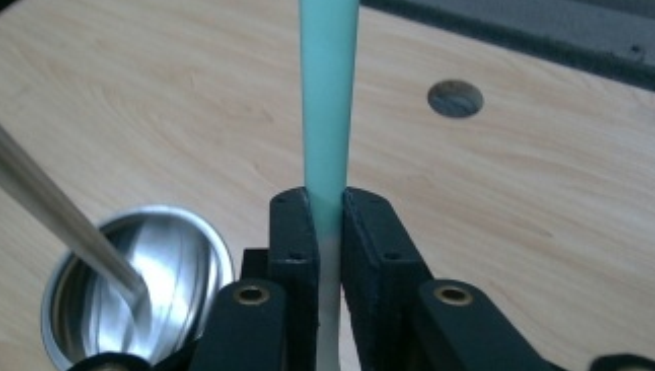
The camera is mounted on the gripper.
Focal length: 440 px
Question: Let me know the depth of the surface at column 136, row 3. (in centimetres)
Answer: 51.4 centimetres.

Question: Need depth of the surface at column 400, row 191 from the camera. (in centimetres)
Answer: 36.4 centimetres.

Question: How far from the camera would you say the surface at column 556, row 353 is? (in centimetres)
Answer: 29.4 centimetres.

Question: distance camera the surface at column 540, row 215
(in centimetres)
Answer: 34.9 centimetres.

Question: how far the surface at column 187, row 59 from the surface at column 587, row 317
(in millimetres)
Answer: 417 millimetres.

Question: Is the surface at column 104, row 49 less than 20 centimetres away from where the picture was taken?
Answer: No.

